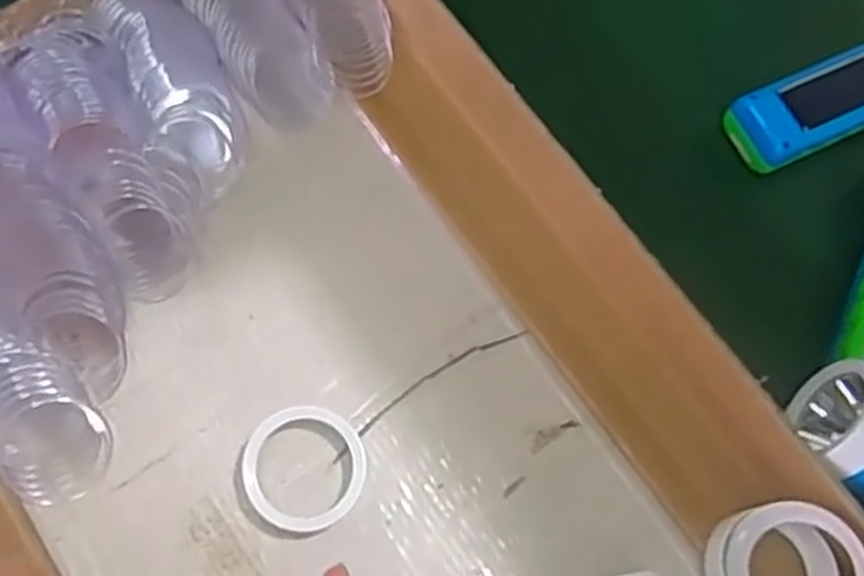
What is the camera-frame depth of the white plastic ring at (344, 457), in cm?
36.7
